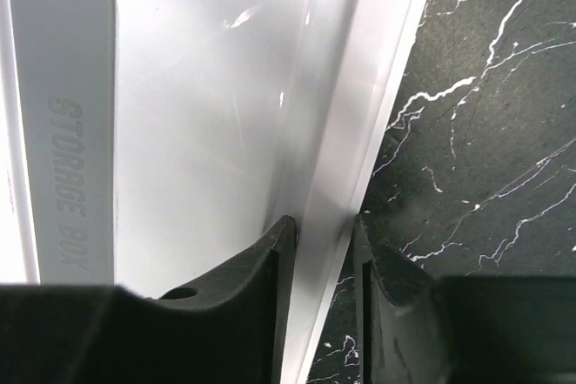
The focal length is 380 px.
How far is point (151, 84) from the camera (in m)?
0.13
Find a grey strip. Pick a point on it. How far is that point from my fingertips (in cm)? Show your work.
Where the fingertips would meet: pixel (323, 223), depth ≈ 14.9 cm
Grey strip: pixel (62, 0), depth ≈ 11.8 cm
Forward = object depth − fingertip depth = 11.8 − 14.9 = -3.1 cm
Right of the fingertips ≈ -8.2 cm
Down from the fingertips ≈ -7.4 cm
Total distance = √(forward² + right² + down²) = √((-3.1)² + (-8.2)² + (-7.4)²) = 11.5 cm
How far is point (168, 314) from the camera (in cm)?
4.2
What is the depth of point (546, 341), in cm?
3.1
